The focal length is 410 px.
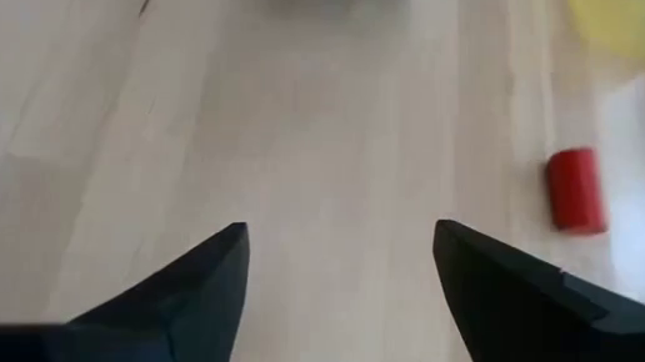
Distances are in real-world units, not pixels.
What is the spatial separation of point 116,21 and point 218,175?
0.12 meters

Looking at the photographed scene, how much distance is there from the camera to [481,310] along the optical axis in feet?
0.28

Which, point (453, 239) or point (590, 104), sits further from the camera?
point (590, 104)

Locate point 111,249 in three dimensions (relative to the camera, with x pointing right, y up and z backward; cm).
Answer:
(-11.6, -3.8, -21.8)

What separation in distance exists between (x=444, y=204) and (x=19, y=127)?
0.896ft

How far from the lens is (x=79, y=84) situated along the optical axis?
23.7 cm

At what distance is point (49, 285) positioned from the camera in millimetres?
204

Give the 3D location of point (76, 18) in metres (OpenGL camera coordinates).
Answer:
(-0.157, 0.104, -0.248)

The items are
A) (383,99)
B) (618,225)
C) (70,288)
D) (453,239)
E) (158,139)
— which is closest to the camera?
(453,239)

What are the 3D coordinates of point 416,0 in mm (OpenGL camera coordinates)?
(79, 152, -344)

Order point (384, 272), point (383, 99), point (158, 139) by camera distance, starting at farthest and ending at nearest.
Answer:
point (383, 99) > point (384, 272) > point (158, 139)

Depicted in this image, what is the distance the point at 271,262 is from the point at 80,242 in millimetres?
107

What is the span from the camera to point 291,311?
24.1 cm

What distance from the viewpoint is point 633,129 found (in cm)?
38.1

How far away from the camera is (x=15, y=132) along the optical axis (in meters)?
0.22

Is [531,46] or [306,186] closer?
[306,186]

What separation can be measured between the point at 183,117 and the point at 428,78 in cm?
19.0

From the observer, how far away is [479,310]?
8.7 centimetres

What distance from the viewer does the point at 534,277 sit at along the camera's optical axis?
0.07 meters

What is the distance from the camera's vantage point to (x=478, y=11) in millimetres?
364

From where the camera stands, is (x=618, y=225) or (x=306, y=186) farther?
(x=618, y=225)

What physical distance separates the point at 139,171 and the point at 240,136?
0.214 feet

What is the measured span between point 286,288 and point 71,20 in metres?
0.21
